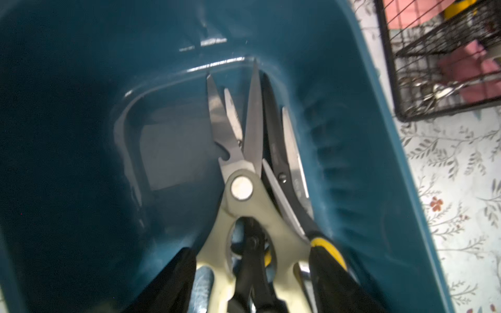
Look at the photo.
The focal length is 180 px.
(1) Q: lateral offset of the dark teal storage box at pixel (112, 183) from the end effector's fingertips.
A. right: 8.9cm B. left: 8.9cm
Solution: B
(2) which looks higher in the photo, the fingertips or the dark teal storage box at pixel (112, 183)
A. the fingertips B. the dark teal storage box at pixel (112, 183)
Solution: B
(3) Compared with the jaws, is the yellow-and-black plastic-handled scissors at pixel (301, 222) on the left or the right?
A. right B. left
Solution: A
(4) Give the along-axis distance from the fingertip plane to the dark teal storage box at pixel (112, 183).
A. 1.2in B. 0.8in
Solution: A
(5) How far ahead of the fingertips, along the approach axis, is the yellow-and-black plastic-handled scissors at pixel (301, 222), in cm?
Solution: 2.0cm
